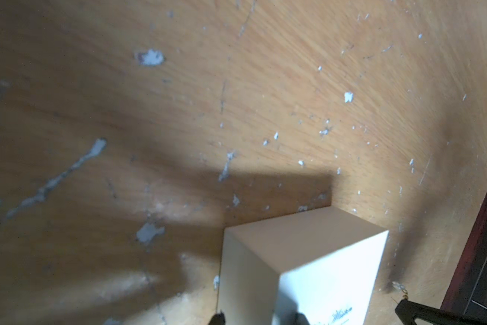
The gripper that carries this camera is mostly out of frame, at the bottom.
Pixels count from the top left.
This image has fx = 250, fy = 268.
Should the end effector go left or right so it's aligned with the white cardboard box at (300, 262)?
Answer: Right.
